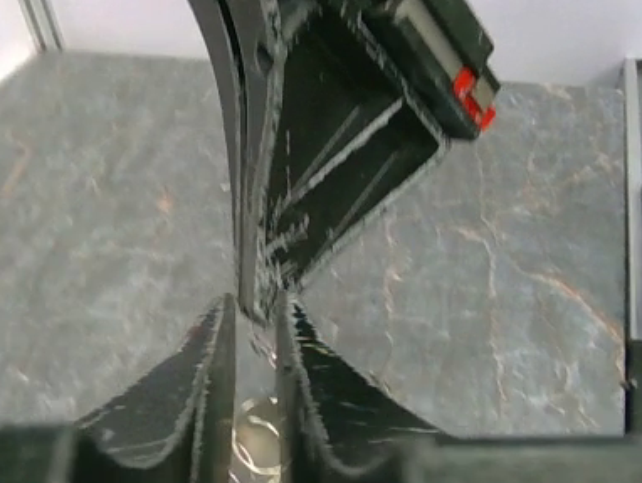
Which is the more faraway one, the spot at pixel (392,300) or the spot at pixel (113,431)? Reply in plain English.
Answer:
It's the spot at pixel (392,300).
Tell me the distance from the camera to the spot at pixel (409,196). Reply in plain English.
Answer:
Close to 55.6 centimeters.
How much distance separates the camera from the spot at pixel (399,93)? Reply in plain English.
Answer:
Roughly 19.3 centimeters from the viewpoint.
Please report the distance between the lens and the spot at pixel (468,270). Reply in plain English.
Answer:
I'd say 48.8 centimeters.
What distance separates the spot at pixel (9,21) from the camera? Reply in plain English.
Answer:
Roughly 82.5 centimeters.
